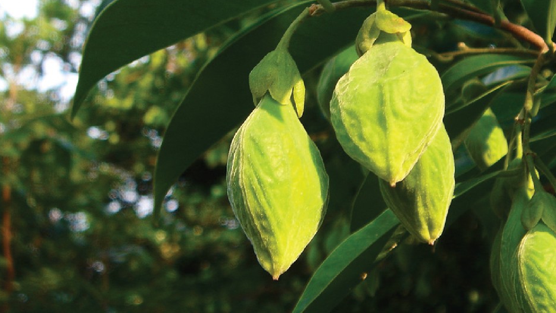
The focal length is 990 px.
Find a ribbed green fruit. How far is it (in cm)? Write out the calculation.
Pixel: (275, 183)
Endpoints: (267, 95), (283, 272)
Size in the image = √((283 − 267)² + (272 − 95)²) = 178 px
Real size ≈ 3.1 cm
Distance = focal length × real size ÷ size in the image = 990 × 3.1 ÷ 178 = 17.2 cm
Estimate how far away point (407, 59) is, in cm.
17.4
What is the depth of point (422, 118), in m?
0.168
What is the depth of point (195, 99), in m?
0.238
